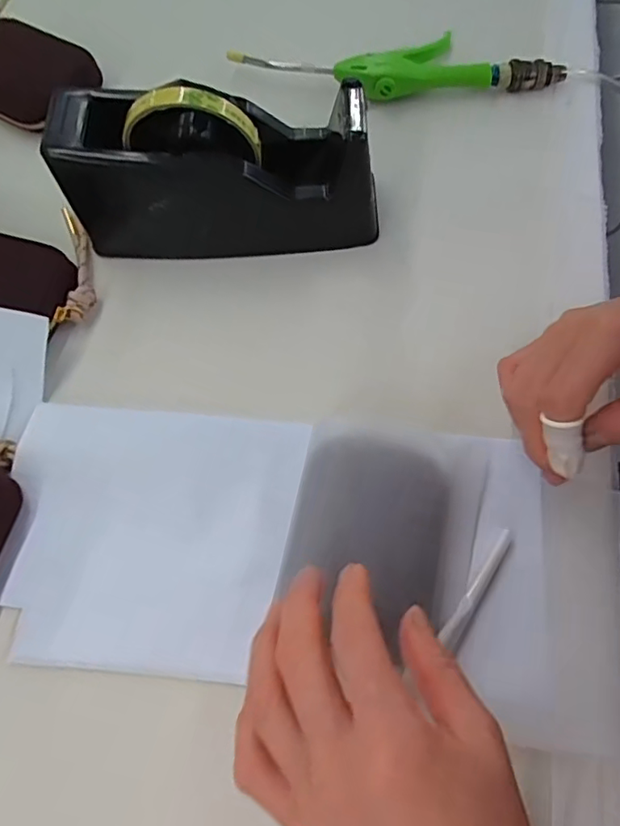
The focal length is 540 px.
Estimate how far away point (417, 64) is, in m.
0.444
